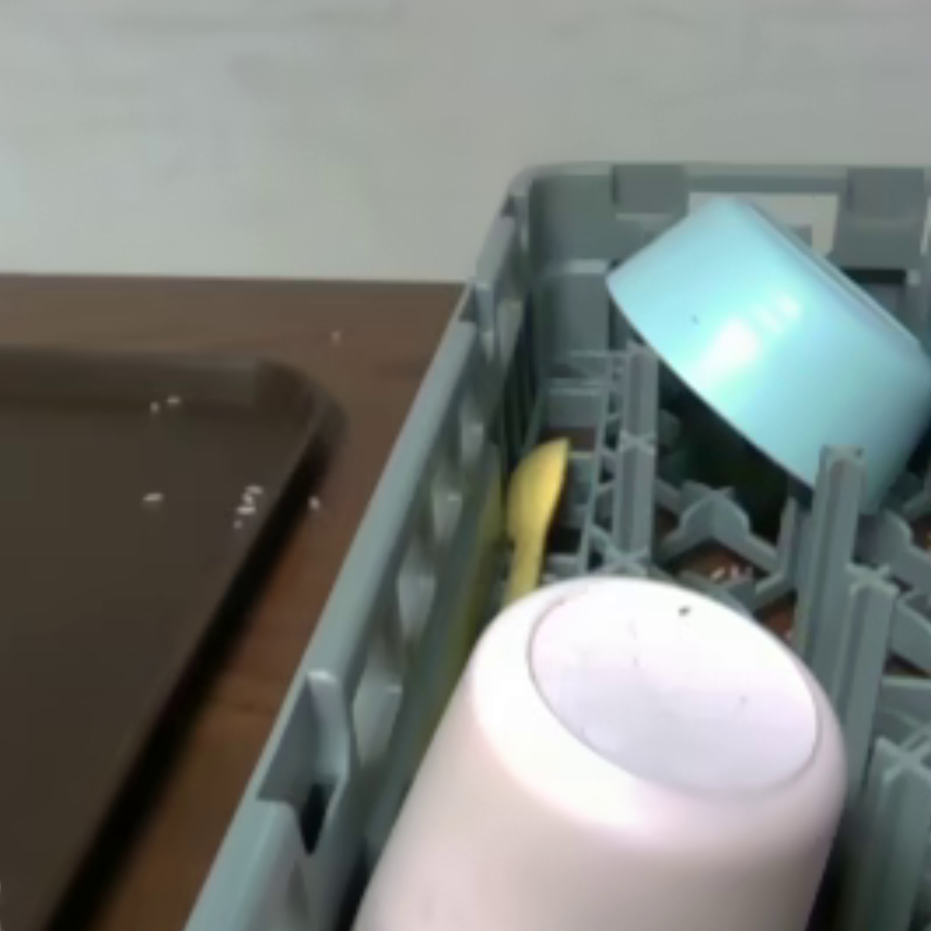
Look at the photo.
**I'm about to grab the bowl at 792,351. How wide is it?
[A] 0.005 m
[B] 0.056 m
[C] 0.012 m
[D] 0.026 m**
B

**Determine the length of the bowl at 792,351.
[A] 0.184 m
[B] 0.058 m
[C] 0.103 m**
C

